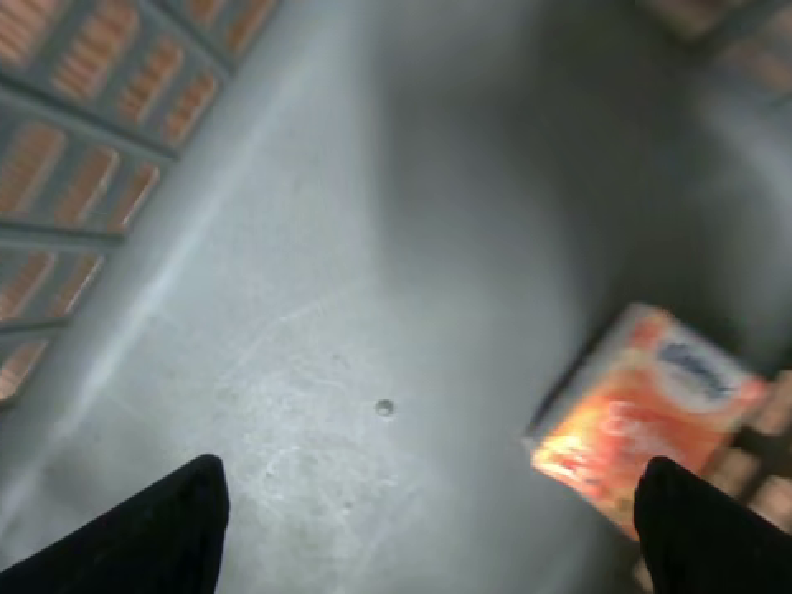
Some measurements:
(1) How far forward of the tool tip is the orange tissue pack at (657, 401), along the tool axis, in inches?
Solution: 3 inches
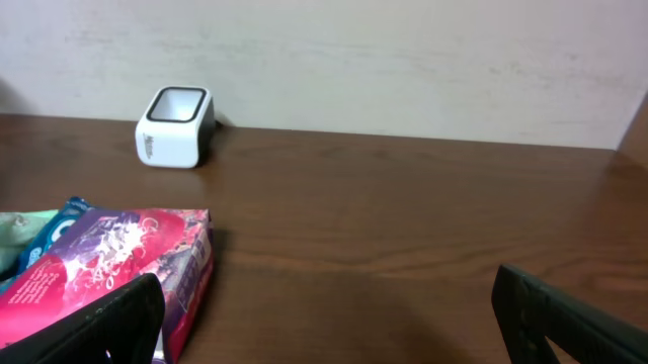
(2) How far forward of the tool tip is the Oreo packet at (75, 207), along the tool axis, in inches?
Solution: 9 inches
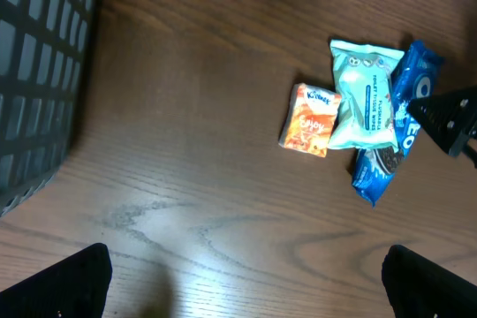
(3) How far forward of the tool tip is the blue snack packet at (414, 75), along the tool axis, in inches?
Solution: 10 inches
